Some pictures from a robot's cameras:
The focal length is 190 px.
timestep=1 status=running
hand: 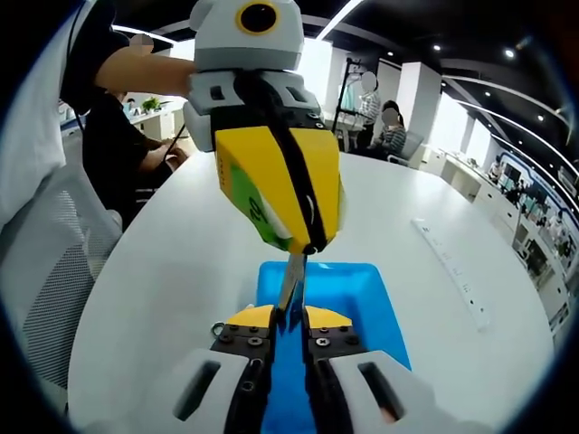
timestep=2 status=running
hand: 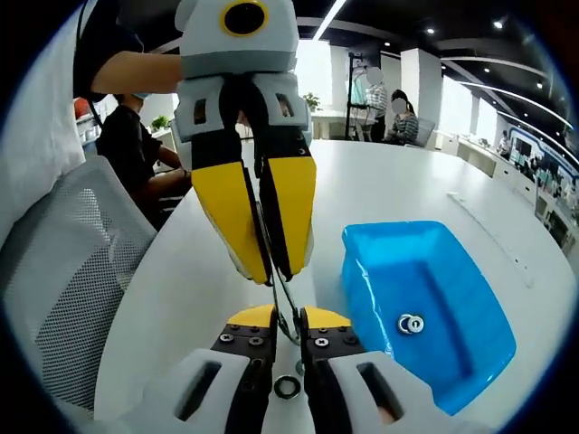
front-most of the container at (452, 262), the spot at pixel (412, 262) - The container at (452, 262)
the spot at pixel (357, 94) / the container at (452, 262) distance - 191.7 cm
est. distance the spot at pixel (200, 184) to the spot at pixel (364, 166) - 44.8 cm
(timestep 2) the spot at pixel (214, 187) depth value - 6.5 cm
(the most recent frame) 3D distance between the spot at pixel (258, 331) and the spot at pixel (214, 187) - 6.5 cm
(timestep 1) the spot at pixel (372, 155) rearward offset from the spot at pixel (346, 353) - 192.5 cm
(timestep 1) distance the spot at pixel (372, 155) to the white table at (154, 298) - 229.5 cm
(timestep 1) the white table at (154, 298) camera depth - 16.6 cm
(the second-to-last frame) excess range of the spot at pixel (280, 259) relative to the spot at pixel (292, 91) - 15.3 cm
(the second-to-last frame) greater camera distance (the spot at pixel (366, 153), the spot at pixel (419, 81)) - The spot at pixel (419, 81)
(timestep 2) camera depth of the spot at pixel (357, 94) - 148.1 cm
